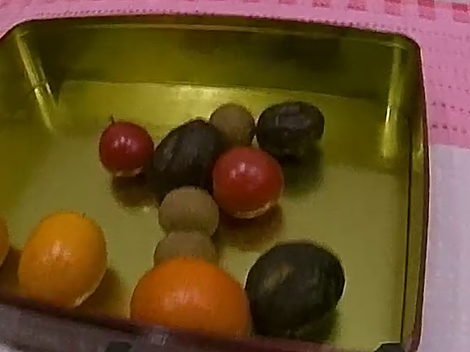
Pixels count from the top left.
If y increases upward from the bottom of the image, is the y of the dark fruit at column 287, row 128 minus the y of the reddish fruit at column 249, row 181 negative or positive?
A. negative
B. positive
B
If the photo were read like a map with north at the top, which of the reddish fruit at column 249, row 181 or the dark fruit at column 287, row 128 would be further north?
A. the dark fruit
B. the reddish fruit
A
